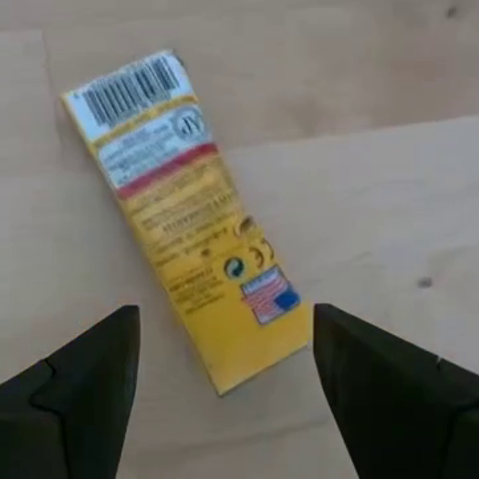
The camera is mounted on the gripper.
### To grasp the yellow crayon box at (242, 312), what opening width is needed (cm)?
Probably around 3.2 cm.

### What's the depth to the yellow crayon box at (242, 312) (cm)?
About 12.8 cm.

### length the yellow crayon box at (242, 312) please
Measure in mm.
99 mm.

